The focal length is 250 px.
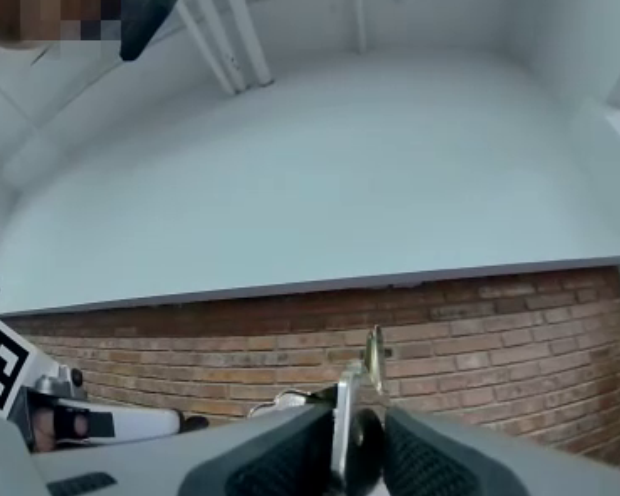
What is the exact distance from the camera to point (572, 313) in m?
0.608

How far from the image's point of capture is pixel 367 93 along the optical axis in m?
1.259

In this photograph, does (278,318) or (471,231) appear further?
(278,318)

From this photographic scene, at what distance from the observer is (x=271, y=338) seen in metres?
0.891

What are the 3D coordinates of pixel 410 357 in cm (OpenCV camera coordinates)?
(32.1, 35.3, 72.7)

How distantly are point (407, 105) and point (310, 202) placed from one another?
2.421 ft

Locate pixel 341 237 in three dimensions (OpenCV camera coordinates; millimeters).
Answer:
(107, -35, 858)

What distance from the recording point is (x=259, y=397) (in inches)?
31.41

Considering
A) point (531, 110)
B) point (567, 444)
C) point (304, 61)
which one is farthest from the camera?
point (304, 61)

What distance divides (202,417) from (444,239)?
3.235 feet

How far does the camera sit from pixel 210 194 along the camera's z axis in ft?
3.760

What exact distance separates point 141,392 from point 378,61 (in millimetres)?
2200

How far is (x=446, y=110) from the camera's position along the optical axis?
106.9 cm

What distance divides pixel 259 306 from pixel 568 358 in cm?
116.5

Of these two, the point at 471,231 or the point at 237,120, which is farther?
the point at 237,120

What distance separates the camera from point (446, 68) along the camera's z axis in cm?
127.1

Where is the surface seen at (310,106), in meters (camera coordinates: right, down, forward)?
(-0.018, -0.751, 1.298)

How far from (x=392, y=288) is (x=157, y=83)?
230.9cm

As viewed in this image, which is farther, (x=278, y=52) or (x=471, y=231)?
(x=278, y=52)

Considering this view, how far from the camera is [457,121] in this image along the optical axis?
39.85 inches

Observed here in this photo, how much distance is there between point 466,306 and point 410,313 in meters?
0.200

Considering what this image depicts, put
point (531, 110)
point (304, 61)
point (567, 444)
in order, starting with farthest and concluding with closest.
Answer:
point (304, 61) > point (531, 110) > point (567, 444)

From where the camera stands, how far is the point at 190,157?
1.352 meters
